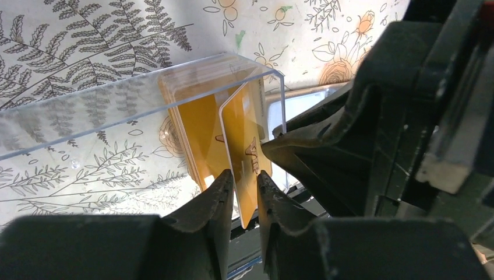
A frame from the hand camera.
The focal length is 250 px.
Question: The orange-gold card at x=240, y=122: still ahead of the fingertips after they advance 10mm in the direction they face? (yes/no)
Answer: yes

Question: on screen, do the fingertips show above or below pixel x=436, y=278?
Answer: above

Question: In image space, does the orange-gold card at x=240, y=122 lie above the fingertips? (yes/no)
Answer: yes

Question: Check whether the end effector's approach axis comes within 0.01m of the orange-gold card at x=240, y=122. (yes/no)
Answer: no

